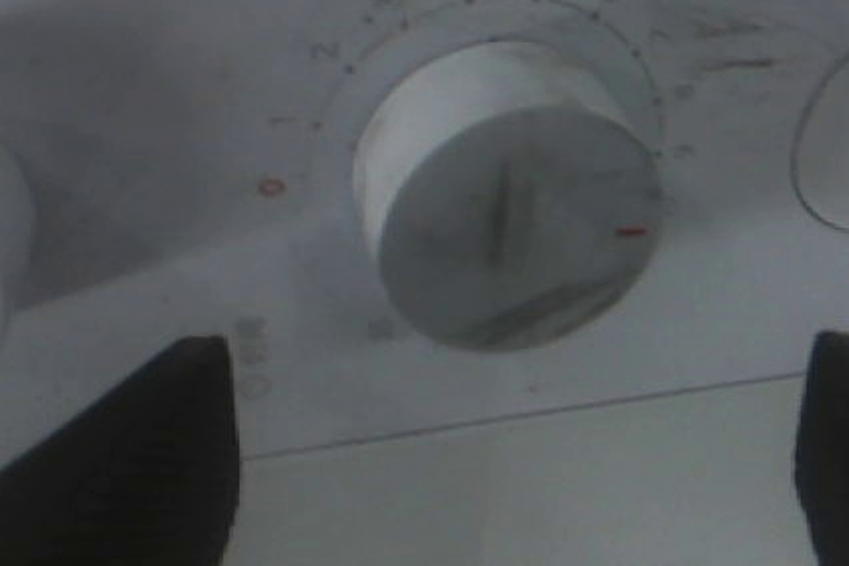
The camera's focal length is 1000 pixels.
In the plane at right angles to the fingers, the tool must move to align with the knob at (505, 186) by 0.1 centimetres to the left and 2.6 centimetres up.
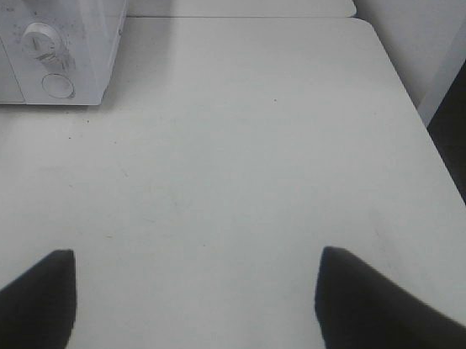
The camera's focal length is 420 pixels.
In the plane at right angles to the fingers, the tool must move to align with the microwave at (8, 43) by 19.4 centimetres to the left and 3.7 centimetres up.
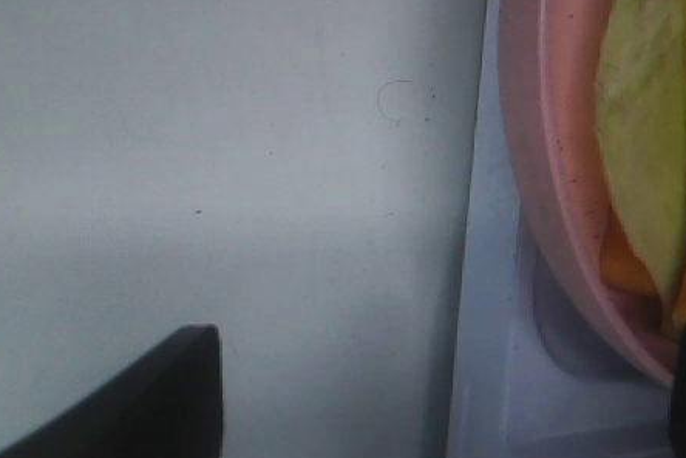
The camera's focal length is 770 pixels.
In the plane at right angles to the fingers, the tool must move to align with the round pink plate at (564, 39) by 3.5 centimetres to the right and 3.1 centimetres up.
